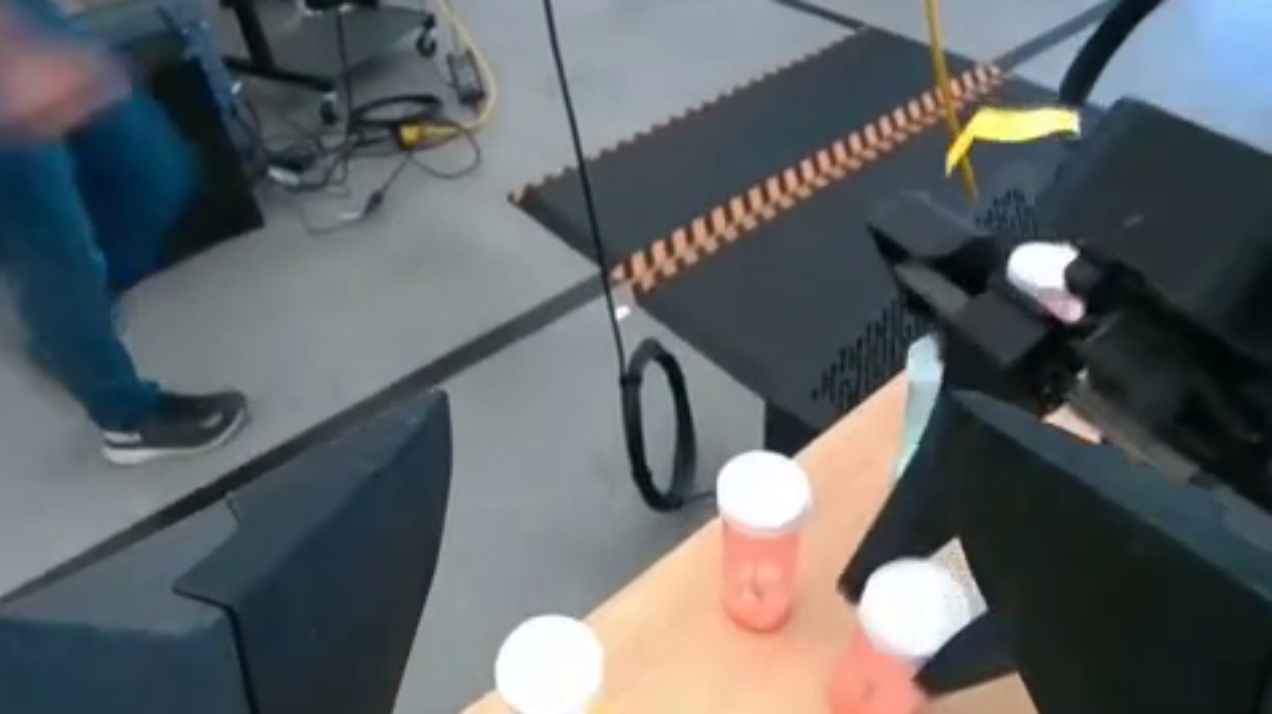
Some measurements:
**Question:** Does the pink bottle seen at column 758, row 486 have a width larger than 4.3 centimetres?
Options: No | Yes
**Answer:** No

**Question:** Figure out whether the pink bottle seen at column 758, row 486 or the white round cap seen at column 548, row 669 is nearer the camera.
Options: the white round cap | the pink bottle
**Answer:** the white round cap

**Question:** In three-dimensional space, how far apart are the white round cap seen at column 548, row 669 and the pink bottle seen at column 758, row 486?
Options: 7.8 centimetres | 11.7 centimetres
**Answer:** 7.8 centimetres

